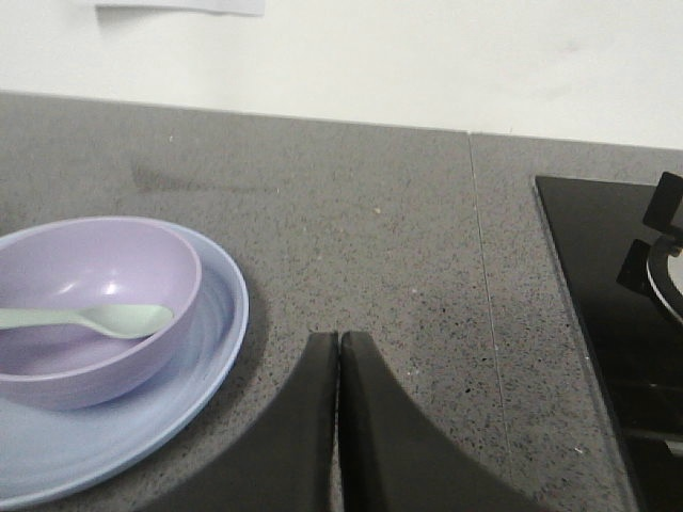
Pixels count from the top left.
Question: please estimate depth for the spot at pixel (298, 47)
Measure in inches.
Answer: 23.5 in

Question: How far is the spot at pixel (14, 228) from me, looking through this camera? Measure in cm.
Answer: 44.6 cm

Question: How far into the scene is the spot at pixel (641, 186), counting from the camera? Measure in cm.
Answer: 52.2 cm

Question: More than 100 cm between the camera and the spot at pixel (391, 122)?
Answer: no

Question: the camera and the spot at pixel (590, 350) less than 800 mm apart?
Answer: yes

